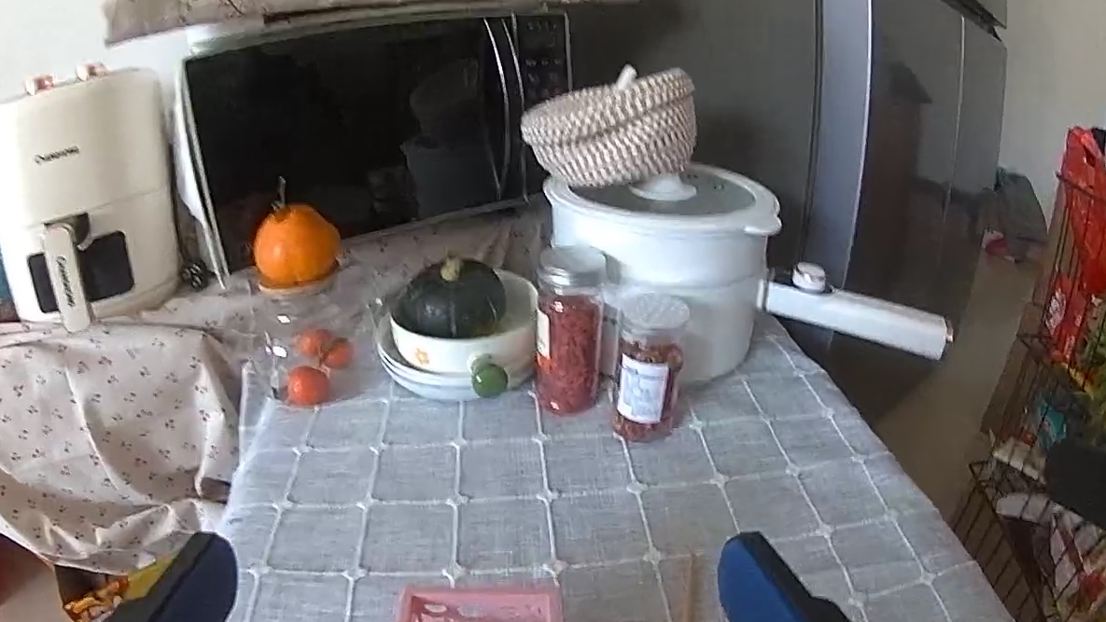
(1) Quick check: width of the squash at (455, 297)?
Solution: 0.099m
(2) Could you estimate how far the white pot at (689, 234) is from the camera?
Solution: 0.437m
(3) Compute the depth of the squash at (455, 297) in camera coordinates.
Solution: 0.532m
(4) If you stretched a string from the squash at (455, 297) straight to the microwave at (388, 116), how long would it be?
Solution: 0.221m
